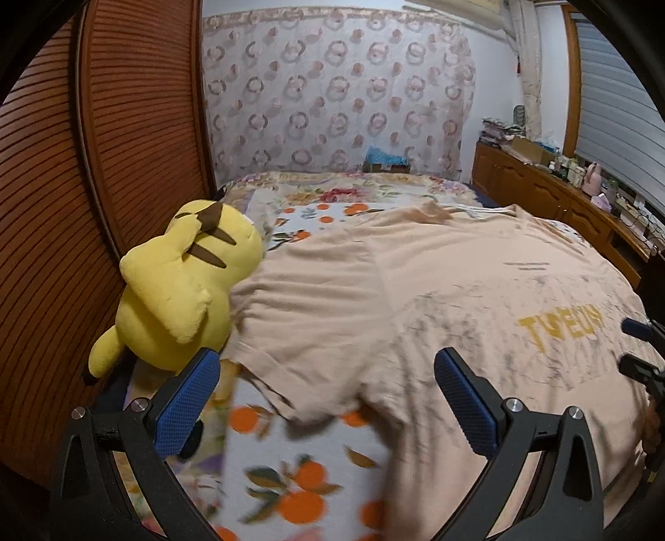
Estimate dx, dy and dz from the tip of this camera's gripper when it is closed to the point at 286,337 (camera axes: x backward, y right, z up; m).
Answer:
(-0.070, -0.032, -0.011)

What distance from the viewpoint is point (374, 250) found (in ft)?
0.962

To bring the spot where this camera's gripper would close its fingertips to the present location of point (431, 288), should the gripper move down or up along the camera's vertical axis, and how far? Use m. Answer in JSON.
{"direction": "up", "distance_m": 0.027}

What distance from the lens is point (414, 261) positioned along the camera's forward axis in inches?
10.92

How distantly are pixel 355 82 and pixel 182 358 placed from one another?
2042 millimetres

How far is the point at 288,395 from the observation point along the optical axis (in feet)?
0.538

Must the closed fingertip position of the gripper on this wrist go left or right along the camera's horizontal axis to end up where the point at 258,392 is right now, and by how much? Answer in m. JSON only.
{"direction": "left", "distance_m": 0.048}

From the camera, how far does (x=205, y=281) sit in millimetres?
425

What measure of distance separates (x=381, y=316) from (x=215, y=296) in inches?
13.24

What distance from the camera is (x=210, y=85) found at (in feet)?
4.695

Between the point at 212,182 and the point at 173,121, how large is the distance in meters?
0.421

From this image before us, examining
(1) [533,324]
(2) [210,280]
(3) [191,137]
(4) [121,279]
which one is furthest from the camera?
(3) [191,137]

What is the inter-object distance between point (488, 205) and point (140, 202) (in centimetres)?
152.6

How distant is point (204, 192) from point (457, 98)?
2.040 meters

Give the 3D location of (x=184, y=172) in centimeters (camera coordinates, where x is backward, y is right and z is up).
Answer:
(-86.6, -57.6, 43.8)

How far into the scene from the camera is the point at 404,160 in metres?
1.806

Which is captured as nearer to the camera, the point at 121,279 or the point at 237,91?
the point at 121,279

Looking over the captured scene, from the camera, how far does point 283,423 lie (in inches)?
5.90

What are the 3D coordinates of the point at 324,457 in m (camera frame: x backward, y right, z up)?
(-0.132, -0.001, -0.109)

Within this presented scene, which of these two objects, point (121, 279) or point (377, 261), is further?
point (121, 279)

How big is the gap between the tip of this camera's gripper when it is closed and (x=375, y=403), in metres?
0.065

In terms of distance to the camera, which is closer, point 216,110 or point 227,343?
point 227,343

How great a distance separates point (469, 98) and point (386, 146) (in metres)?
0.917

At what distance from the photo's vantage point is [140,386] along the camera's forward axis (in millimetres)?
377

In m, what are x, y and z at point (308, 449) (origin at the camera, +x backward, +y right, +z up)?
(-0.136, -0.011, -0.105)

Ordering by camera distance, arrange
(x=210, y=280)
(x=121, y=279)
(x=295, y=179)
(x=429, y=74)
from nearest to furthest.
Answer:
(x=210, y=280) < (x=121, y=279) < (x=295, y=179) < (x=429, y=74)

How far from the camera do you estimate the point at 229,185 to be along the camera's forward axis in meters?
1.234
